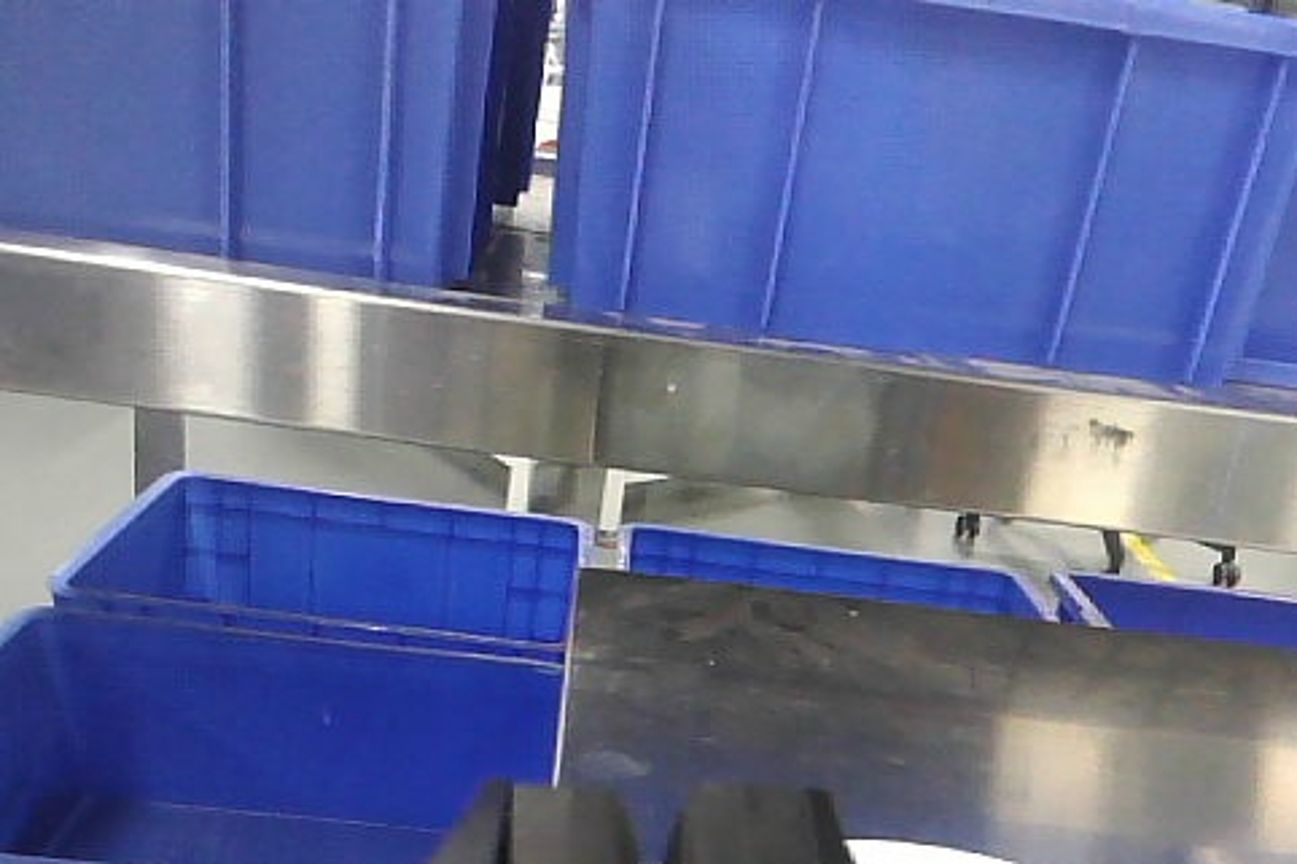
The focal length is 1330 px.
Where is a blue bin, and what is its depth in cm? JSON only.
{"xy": [1031, 181], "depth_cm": 59.7}
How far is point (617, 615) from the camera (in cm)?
54.8
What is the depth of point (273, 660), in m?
1.08
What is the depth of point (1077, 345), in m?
0.62
